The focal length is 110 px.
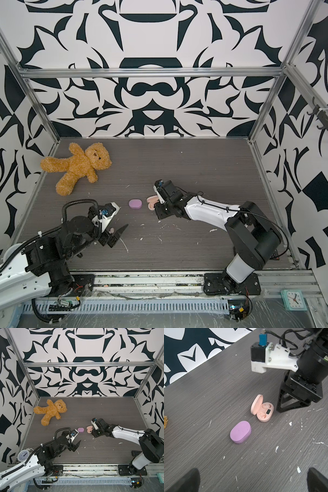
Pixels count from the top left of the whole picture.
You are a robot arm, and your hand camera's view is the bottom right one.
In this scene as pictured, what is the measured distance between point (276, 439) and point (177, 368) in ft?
1.859

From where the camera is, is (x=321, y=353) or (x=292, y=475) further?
(x=292, y=475)

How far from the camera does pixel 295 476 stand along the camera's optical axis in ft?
0.750

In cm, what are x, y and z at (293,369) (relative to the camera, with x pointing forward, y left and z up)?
(19.1, -8.4, 6.5)

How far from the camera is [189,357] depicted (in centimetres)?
57.9

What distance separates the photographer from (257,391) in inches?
15.41

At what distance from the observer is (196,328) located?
0.541 meters

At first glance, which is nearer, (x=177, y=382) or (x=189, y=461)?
(x=189, y=461)

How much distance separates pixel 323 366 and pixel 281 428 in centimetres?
16.9

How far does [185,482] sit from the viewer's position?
0.265 ft

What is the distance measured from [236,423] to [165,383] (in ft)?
1.501

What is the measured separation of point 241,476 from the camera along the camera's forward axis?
0.254 metres

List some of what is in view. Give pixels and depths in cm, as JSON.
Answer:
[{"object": "open peach charging case", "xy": [260, 418], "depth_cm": 30.5}]

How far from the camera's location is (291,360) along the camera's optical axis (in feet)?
0.661

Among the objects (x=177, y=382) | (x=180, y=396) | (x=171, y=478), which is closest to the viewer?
(x=171, y=478)

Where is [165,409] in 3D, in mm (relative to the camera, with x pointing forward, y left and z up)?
(451, 310, 3)

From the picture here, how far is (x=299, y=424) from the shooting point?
0.289 meters

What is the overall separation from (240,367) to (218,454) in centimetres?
35.1
